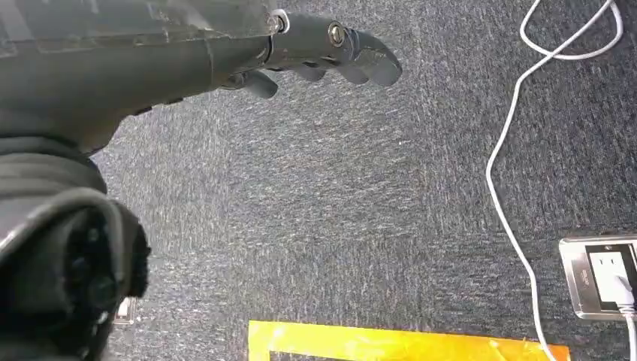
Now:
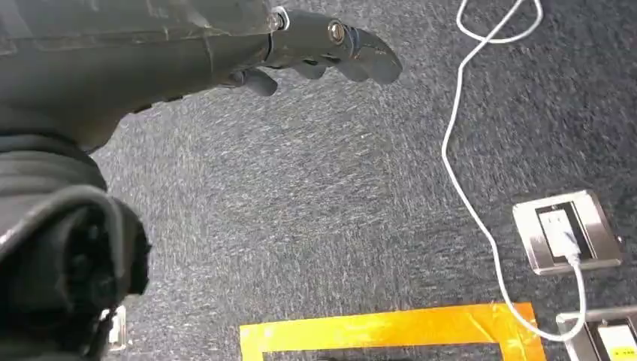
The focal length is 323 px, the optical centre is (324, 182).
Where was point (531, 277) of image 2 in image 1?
[572, 319]
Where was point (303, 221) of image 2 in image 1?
[326, 223]
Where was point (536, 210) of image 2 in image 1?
[587, 248]
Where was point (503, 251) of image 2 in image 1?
[543, 287]
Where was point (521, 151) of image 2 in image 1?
[577, 181]
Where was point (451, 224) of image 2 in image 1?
[488, 249]
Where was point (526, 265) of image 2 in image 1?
[568, 306]
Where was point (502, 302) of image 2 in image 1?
[535, 341]
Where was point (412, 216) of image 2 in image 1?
[445, 235]
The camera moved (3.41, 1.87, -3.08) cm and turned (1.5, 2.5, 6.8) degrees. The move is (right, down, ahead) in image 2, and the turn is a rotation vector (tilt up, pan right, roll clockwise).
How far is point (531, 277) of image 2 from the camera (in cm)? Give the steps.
Match in image 1: (572, 319)
Lens distortion: small
Without the rotation = (572, 319) rotated by (-1.5, -2.5, -6.8) degrees = (567, 295)
Parallax in x = 567 - 531 = 36 px
Pixels from centre = 567 - 324 = 243 px
Depth = (focal length * move right - pixels from centre * move ahead) / parallax = (323 * 3.41 - 243 * (-3.08)) / 36 = (1101.43 - (-748.44)) / 36 = 1849.87 / 36 = 51.4 cm
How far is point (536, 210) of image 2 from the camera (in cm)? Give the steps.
Match in image 1: (587, 248)
Lens distortion: small
Without the rotation = (587, 248) rotated by (-1.5, -2.5, -6.8) degrees = (572, 225)
Parallax in x = 572 - 536 = 36 px
Pixels from centre = 572 - 324 = 248 px
Depth = (focal length * move right - pixels from centre * move ahead) / parallax = (323 * 3.41 - 248 * (-3.08)) / 36 = (1101.43 - (-763.84)) / 36 = 1865.27 / 36 = 51.8 cm
